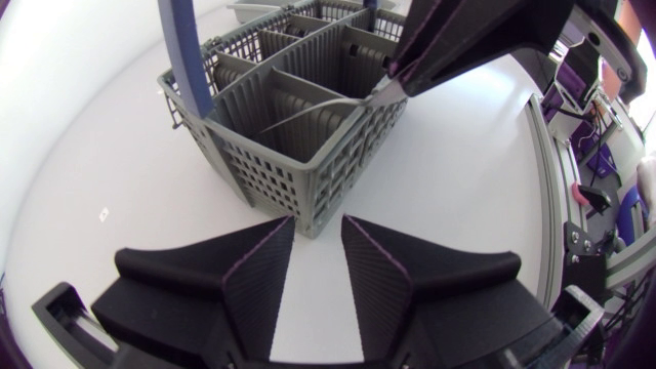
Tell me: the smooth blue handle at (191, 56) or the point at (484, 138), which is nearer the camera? Comparing the smooth blue handle at (191, 56) and the point at (484, 138), the smaller distance from the camera belongs to the smooth blue handle at (191, 56).
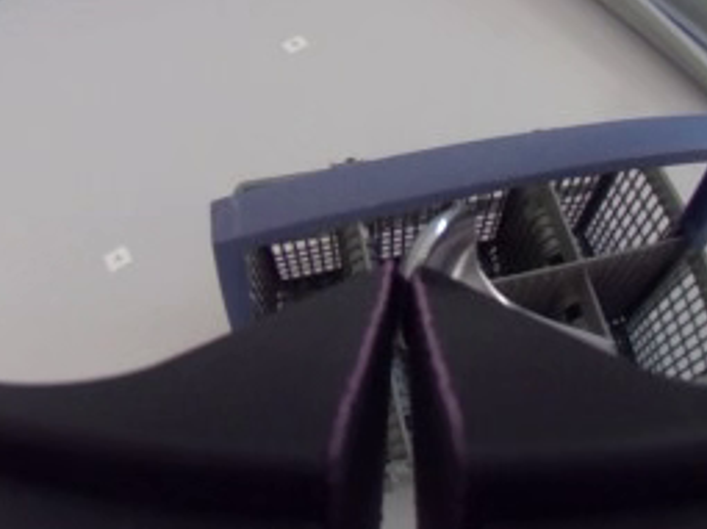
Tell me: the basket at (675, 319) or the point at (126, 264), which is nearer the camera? Comparing the basket at (675, 319) and the point at (126, 264), the smaller distance from the camera belongs to the basket at (675, 319).
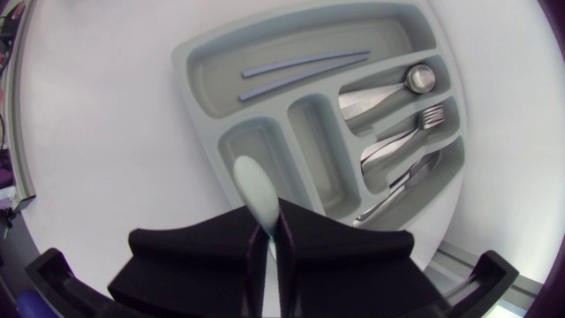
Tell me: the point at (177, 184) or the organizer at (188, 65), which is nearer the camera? Comparing the point at (177, 184) and the organizer at (188, 65), the smaller distance from the camera belongs to the organizer at (188, 65).
